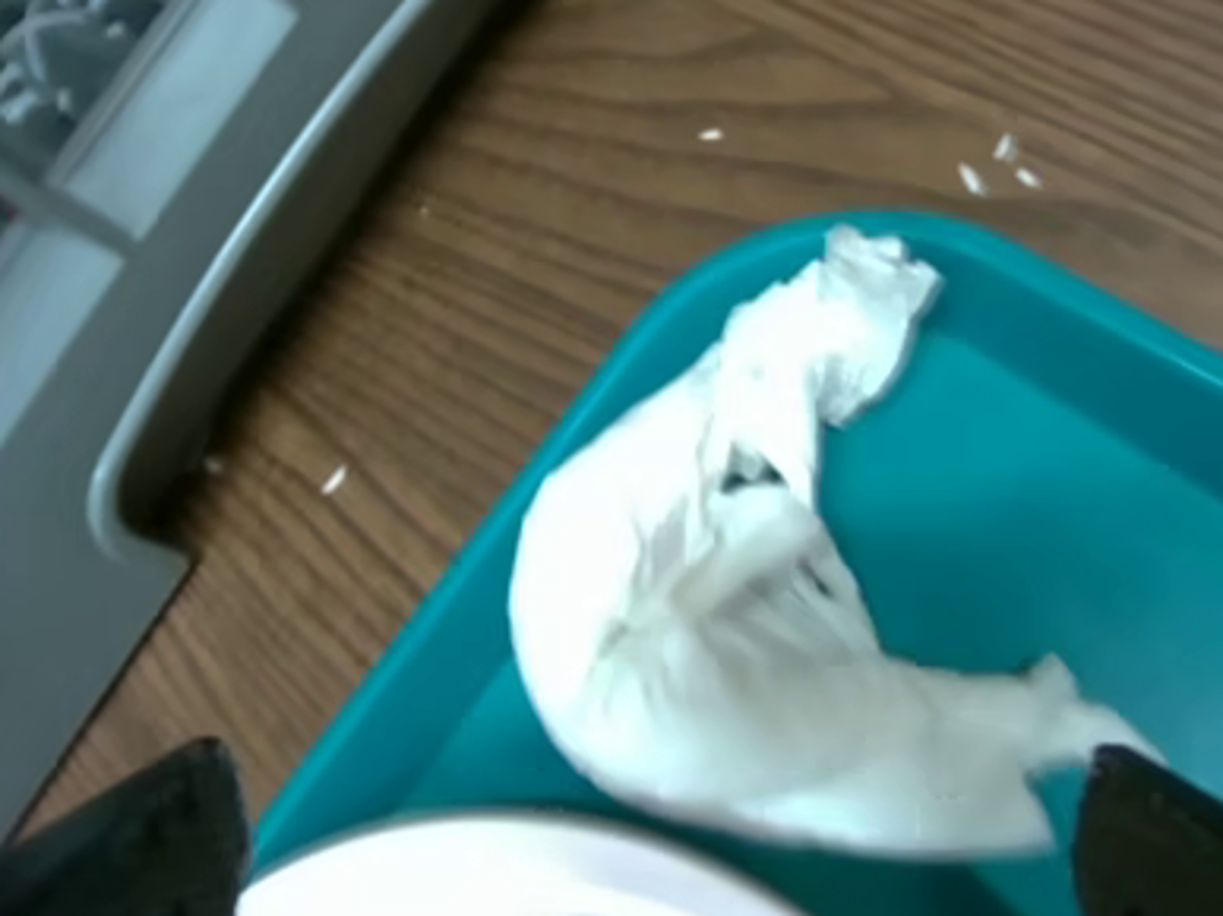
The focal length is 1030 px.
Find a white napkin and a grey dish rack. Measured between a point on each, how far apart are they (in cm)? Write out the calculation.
White napkin: pixel (722, 699), depth ~ 15.2 cm
Grey dish rack: pixel (26, 131), depth ~ 15.5 cm
Gap in the image plane ~ 13.6 cm
Depth gap = 15.5 - 15.2 = 0.3 cm
Total distance = sqrt(gap in the image plane**2 + depth gap**2) = sqrt(13.6**2 + 0.3**2) = 13.6 cm
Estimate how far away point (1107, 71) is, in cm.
19.3
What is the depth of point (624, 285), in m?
0.210
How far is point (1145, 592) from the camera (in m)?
0.164
